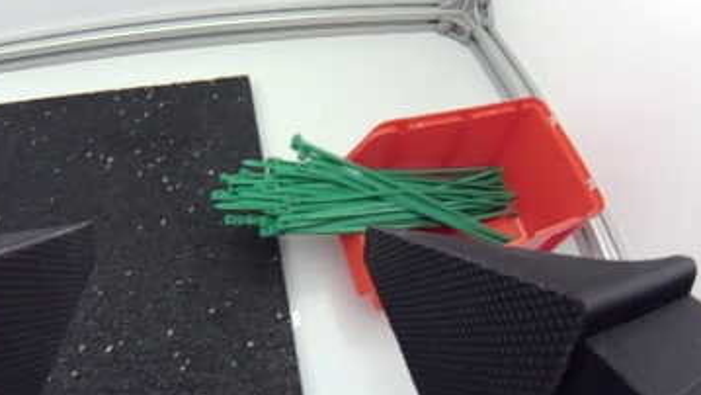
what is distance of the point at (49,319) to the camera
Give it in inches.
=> It's about 3.2 inches away.
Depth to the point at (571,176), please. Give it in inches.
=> Its depth is about 15.9 inches.
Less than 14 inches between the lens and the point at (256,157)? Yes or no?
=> no
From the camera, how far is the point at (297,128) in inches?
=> 20.6 inches from the camera.
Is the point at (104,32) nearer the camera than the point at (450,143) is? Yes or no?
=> no
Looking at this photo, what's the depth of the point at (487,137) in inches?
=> The depth is 17.8 inches.
